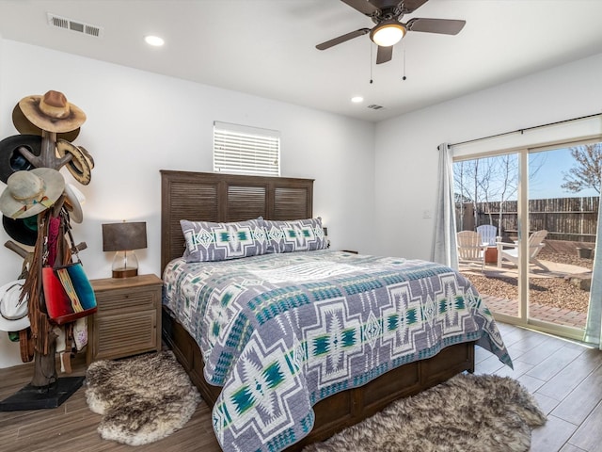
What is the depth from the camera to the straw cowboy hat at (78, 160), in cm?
238.1
